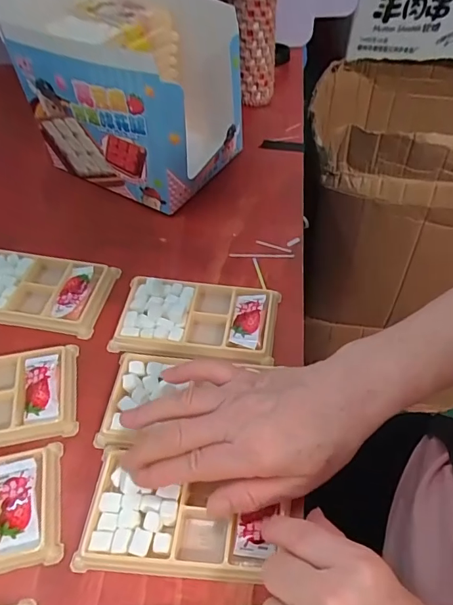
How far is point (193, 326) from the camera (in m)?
0.392
